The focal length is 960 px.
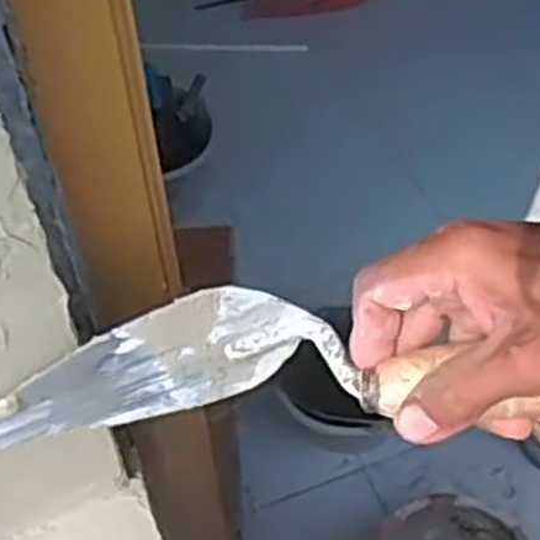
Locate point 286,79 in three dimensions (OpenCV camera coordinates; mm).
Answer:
(41, -473, 2374)

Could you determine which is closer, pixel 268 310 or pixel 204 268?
pixel 268 310

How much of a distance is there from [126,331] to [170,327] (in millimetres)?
19

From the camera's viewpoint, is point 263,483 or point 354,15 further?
point 354,15

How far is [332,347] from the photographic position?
422 millimetres

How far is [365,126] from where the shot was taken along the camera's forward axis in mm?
2389

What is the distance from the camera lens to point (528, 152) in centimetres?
240.7

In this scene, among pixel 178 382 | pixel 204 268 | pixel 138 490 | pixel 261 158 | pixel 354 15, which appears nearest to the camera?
pixel 178 382

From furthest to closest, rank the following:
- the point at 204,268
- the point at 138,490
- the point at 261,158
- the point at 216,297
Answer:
1. the point at 261,158
2. the point at 204,268
3. the point at 138,490
4. the point at 216,297

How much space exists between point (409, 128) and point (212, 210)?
0.631 m

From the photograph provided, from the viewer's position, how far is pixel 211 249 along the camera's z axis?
2.040 meters

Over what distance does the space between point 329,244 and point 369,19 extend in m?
0.719

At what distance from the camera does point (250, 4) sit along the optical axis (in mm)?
2588

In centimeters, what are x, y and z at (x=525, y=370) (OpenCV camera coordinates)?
(9.5, 3.7, 35.6)

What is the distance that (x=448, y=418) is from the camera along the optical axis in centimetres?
38.2

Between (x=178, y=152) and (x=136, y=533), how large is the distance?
1609mm

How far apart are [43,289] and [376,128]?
2.075 meters

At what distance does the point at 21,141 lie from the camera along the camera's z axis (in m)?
0.394

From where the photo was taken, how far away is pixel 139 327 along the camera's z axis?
1.322 feet

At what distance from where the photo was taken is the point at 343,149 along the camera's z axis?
2.325 m

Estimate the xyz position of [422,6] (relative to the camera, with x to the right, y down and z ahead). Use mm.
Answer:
(409, -708, 2570)

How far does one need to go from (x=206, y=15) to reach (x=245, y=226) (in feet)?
2.560
